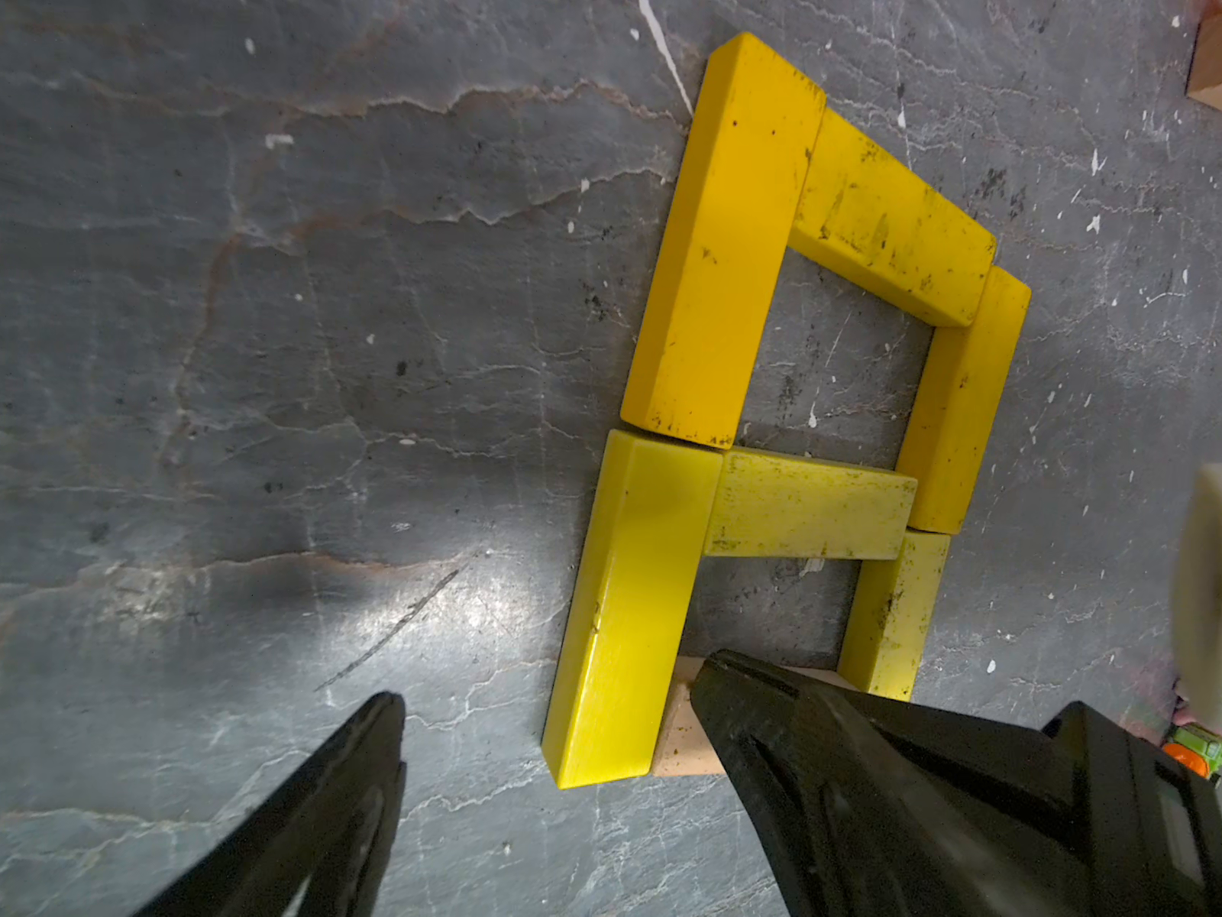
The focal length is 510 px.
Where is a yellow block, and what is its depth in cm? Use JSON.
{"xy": [759, 106], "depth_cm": 12.2}
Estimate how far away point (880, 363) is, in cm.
18.2
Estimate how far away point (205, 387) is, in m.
0.10
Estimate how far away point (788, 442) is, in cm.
17.0
